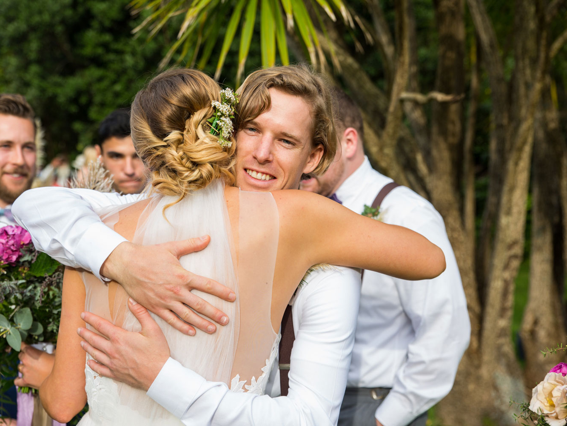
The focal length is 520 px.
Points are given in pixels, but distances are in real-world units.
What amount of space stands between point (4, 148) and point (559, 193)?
5.33 meters

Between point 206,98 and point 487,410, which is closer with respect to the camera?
point 206,98

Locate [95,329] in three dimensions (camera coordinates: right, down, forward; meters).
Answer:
(-0.61, 0.37, 1.66)

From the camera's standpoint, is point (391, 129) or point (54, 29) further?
point (54, 29)

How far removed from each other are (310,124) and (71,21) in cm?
1227

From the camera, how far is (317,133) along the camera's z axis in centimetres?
199

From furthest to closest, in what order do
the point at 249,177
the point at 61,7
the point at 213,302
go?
the point at 61,7 > the point at 249,177 > the point at 213,302

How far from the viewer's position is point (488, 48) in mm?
5137

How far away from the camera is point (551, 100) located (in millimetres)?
5506

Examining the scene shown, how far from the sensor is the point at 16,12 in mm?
12220

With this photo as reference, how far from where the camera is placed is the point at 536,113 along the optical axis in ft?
17.4

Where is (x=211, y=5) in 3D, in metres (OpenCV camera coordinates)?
(-0.60, -1.73, 4.30)

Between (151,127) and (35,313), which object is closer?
(151,127)

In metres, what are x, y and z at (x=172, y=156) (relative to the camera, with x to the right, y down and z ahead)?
(-0.33, -0.17, 1.54)

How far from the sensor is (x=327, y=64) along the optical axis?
16.8 feet

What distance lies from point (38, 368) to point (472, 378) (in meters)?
4.51

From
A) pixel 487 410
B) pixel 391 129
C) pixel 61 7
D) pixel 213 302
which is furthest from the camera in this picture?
pixel 61 7

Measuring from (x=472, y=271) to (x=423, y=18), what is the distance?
20.9ft

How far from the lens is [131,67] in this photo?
11556 mm

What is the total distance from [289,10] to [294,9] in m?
0.32

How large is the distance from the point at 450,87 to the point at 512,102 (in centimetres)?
70

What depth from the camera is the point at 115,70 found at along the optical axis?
39.3 feet

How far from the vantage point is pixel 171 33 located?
10983 mm
